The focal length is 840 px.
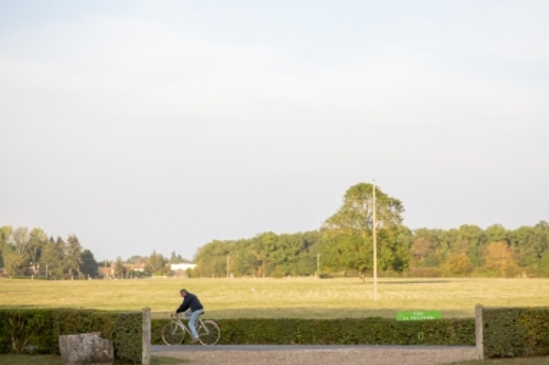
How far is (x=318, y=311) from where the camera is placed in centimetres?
4920

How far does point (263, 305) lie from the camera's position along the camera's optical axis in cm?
5865

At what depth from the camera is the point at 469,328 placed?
26.8 metres

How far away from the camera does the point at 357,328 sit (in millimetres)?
27914

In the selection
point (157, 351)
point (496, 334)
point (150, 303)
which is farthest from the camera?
point (150, 303)

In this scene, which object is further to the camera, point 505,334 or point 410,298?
point 410,298

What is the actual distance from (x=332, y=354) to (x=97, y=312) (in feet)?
21.7

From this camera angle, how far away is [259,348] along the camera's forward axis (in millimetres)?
26637

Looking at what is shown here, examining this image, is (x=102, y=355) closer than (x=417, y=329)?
Yes

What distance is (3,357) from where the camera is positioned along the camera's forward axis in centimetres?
2340

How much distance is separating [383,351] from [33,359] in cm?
964

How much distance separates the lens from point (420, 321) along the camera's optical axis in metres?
27.3

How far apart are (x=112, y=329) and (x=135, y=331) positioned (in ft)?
2.69

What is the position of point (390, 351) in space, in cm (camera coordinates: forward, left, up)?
(2434, -336, -490)

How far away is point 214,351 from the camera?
25571mm

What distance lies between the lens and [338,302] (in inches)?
2397

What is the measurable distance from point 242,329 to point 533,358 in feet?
37.0

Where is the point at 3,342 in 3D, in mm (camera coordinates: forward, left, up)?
(24301, 7609, -4509)

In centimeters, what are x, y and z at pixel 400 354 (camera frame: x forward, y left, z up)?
(2342, -352, -480)

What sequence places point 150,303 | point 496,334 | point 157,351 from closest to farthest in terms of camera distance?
1. point 496,334
2. point 157,351
3. point 150,303

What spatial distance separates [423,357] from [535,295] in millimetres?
49519

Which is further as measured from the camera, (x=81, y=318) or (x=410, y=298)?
(x=410, y=298)

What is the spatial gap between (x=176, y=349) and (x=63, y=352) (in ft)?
19.1
